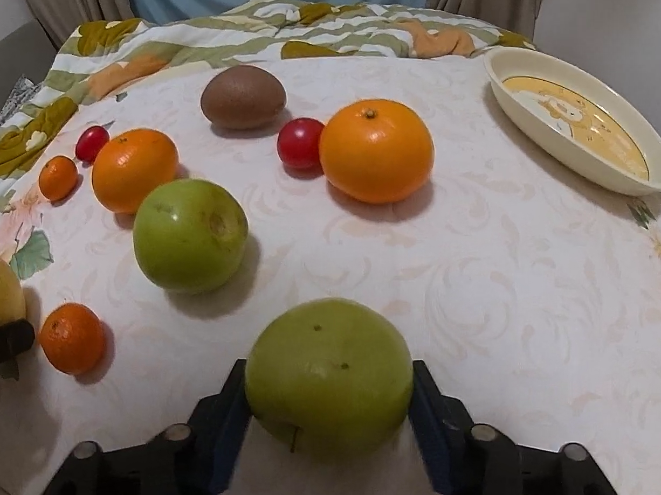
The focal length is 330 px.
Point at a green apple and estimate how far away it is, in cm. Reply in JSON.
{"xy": [328, 370], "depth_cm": 8.4}
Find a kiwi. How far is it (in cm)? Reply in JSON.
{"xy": [241, 98], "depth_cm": 18.8}
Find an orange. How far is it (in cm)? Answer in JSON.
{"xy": [376, 154], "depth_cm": 14.0}
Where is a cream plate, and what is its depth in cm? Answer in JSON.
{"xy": [571, 113], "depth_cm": 21.8}
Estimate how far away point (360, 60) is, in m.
0.27
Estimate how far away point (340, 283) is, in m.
0.15
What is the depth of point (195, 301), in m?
0.15
